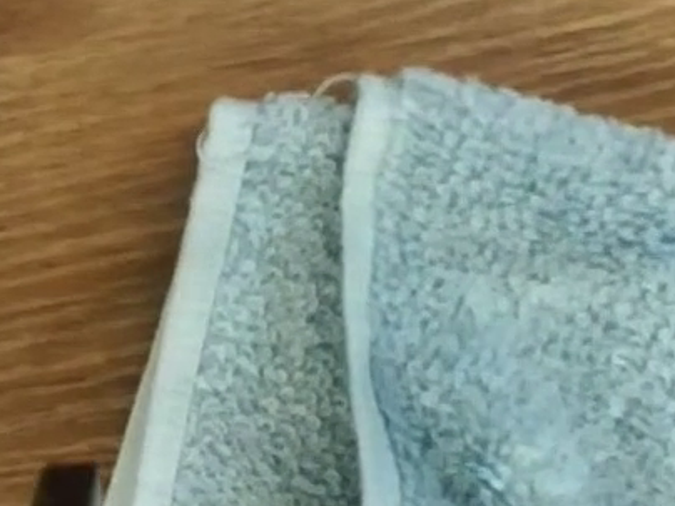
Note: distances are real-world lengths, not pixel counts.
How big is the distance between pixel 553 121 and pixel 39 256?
94mm

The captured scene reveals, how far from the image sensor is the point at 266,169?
0.212 m

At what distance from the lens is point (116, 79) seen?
0.218 m

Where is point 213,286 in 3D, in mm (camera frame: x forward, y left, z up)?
(214, 22, -6)

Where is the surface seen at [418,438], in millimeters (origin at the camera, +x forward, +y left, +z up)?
(204, -13, -31)

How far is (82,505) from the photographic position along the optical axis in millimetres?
135

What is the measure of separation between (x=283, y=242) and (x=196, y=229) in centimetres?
1.5

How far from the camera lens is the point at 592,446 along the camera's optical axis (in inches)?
8.07

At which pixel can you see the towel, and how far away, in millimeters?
[635, 331], 207 millimeters

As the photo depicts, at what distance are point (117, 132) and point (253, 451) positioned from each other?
0.062 meters

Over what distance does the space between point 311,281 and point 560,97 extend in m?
0.052

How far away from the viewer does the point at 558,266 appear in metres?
0.209

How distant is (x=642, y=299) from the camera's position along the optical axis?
20.8 centimetres

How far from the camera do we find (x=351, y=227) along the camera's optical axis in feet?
0.678

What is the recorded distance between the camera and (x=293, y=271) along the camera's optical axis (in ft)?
0.700
